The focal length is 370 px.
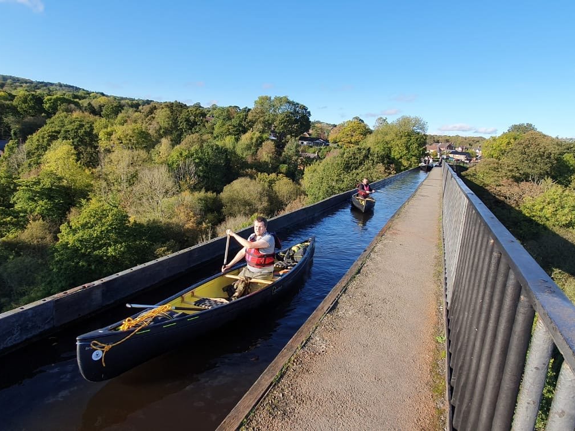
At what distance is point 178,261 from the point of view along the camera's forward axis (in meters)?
12.8

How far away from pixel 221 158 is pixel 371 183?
1406cm

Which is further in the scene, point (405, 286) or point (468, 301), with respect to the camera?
point (405, 286)

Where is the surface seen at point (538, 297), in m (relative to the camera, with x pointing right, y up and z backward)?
(1.40, -0.46, -2.13)

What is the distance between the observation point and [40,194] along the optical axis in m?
21.2

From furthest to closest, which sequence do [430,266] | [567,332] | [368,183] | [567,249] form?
1. [368,183]
2. [567,249]
3. [430,266]
4. [567,332]

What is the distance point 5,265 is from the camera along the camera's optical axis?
15.3m

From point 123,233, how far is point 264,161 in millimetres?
28959

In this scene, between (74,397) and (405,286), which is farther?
(405,286)

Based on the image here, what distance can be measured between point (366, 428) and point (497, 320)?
283 centimetres

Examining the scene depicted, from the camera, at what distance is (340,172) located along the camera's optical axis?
35490 mm

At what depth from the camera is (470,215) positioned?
231 inches

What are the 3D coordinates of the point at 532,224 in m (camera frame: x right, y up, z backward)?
(14.00, -0.53, -21.76)

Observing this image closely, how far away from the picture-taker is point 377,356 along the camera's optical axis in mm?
6428

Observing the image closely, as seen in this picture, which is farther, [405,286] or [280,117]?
[280,117]

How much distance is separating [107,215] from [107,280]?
5631 mm

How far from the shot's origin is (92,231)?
14168 mm

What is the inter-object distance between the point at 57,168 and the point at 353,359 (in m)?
30.3

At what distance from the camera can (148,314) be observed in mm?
7365

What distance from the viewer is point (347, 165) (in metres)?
37.2

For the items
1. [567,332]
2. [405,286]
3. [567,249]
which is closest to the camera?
[567,332]

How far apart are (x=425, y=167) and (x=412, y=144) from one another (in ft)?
17.0

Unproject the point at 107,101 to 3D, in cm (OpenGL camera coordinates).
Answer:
(-3561, 2251, -7261)
